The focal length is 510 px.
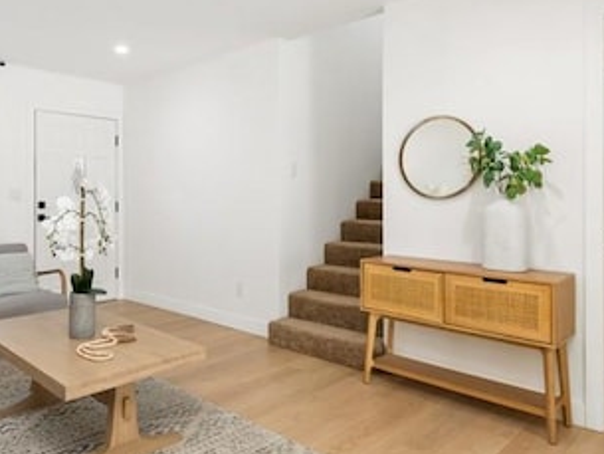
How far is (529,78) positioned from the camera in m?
2.98

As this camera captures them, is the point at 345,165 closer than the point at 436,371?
No

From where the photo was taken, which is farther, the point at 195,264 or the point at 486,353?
the point at 195,264

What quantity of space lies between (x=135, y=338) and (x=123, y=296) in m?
3.32

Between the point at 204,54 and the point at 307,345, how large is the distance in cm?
271

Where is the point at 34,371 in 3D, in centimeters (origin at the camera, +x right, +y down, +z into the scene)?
(-116, 62, 209)

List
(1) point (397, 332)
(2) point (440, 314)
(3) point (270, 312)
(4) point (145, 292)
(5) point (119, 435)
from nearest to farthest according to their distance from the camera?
1. (5) point (119, 435)
2. (2) point (440, 314)
3. (1) point (397, 332)
4. (3) point (270, 312)
5. (4) point (145, 292)

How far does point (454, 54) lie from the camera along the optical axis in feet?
10.6

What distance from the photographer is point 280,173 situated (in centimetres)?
420

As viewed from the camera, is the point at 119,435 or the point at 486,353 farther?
the point at 486,353

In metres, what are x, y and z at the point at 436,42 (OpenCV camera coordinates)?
(0.82, -1.17, 3.27)

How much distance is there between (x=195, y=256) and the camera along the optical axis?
488 cm

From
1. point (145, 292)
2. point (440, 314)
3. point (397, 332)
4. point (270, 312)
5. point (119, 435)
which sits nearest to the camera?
point (119, 435)

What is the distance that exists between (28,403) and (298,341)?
1891 millimetres

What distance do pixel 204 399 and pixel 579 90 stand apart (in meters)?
2.63

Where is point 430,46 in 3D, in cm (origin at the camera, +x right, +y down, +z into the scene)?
(79, -116, 330)

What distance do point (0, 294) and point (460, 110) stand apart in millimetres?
3475

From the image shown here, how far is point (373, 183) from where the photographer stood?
534cm

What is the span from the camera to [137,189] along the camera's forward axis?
542 centimetres

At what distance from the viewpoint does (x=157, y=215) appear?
523 cm

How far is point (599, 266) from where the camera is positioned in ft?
9.34

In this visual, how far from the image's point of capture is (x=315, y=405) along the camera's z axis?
9.81ft

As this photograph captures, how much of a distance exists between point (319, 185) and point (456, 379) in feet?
6.80
